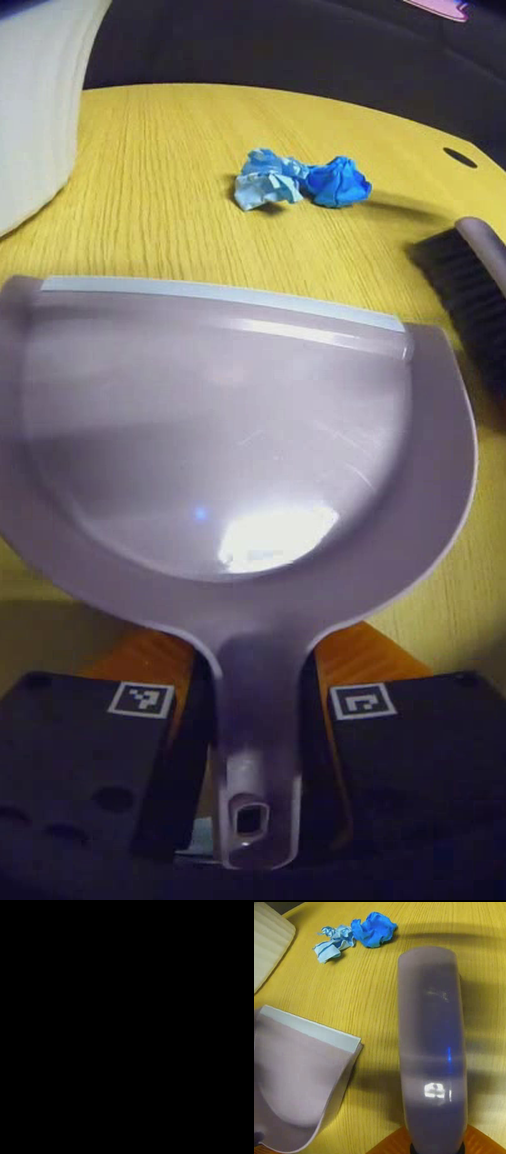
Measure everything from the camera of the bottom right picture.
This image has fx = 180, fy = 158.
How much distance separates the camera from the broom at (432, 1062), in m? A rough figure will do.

0.08 meters

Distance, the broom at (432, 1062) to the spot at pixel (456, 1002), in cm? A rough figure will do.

4 centimeters

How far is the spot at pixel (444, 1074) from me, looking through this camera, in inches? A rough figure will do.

3 inches

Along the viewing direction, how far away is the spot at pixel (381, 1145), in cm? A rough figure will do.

9 centimeters

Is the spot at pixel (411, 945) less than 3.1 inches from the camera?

no

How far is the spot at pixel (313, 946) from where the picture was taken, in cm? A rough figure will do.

21 centimeters

